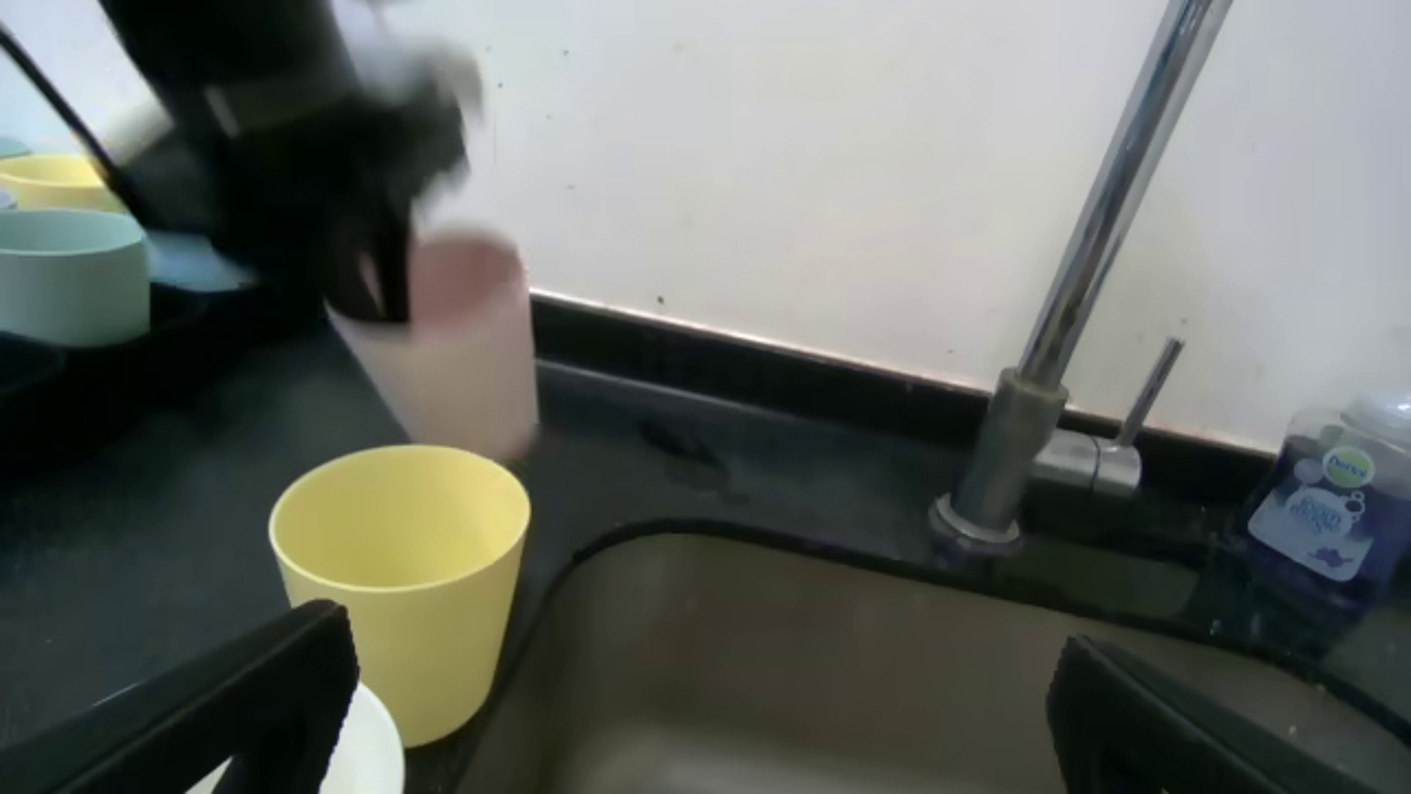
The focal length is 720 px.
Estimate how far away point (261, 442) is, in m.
0.38
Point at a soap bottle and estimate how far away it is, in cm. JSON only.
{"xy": [1334, 508], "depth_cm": 42.5}
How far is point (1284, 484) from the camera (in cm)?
45.1
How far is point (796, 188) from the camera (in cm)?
47.3
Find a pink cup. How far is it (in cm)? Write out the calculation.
Pixel: (468, 356)
Opposite edges: (411, 266), (528, 445)
Size in pixels = √((528 - 411)² + (445 - 266)²) = 214 px
Actual size ≈ 8.9 cm
Depth = focal length × actual size / size in pixels = 720 × 8.9 / 214 = 29.9 cm
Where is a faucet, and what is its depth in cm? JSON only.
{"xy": [1068, 323], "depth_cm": 35.7}
